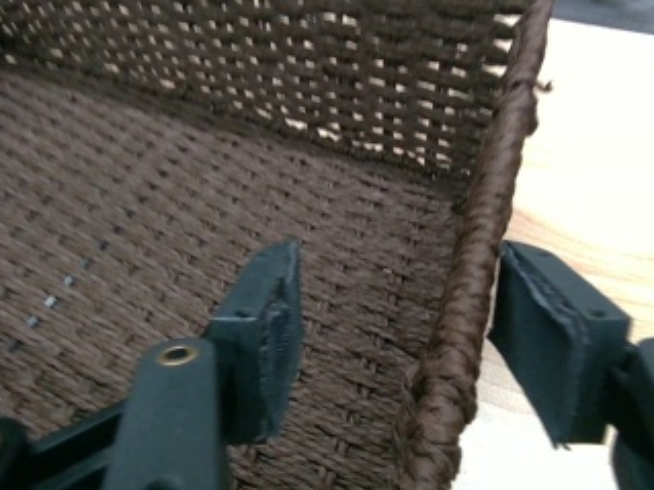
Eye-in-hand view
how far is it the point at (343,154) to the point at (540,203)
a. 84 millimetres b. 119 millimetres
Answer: b
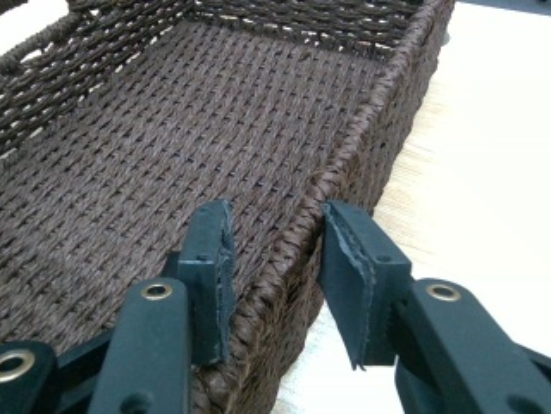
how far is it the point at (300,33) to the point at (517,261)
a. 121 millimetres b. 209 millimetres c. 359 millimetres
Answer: b
